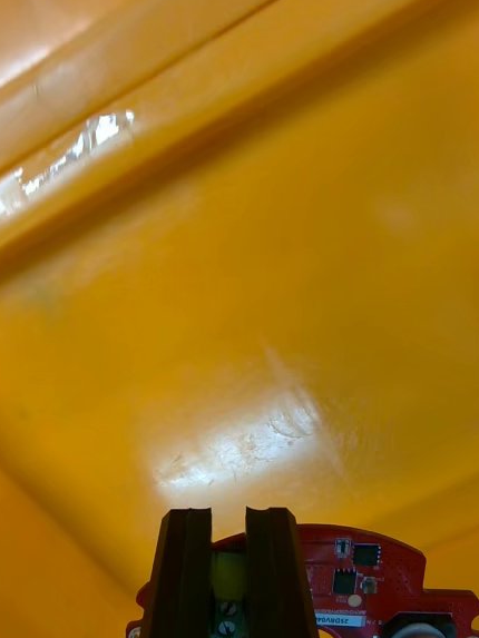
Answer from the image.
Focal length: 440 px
1. The point at (436,80) is how far from the camera? Give it in m.
0.167 m
2. Tell me the distance from the viewpoint to the point at (346,126). Give it in m.
0.171 m
3. Looking at this photo, what's the depth of the point at (437,342)? Give it in m.
0.214 m
4. How distant is the point at (346,126) from the point at (445,197)? Give it in m.
0.053 m
5. Checking: how far is the point at (445,175) from my camera right now? Give it in m.
0.182 m
6. Let me know the depth of the point at (445,197). Give it in m.
0.186 m
7. Need depth of the point at (254,206) from the camera. Give it in m.
0.181 m
8. So how far away from us is the point at (88,621) in this picture? Give it in m.
0.233 m
